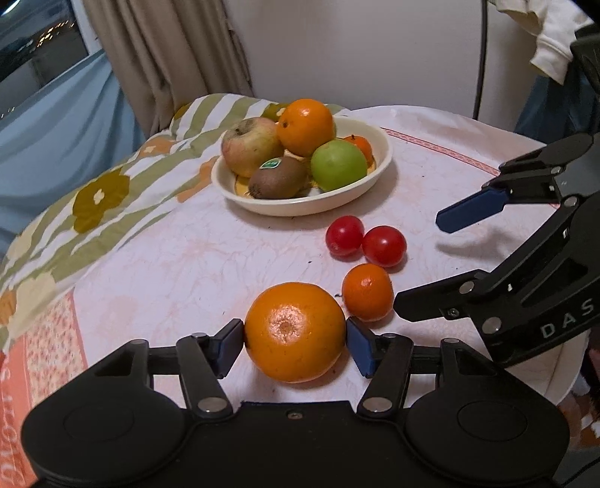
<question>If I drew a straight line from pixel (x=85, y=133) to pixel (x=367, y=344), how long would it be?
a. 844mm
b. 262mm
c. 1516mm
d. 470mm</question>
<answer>c</answer>
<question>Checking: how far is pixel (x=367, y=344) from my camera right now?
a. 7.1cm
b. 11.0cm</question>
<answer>b</answer>
